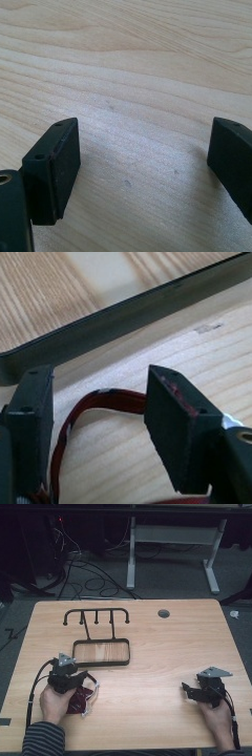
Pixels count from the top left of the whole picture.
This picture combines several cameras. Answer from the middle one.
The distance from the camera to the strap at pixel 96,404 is 14 centimetres.
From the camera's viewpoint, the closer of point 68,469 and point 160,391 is point 160,391.
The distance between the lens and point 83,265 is 17 centimetres.
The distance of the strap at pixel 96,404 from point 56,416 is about 2 centimetres.
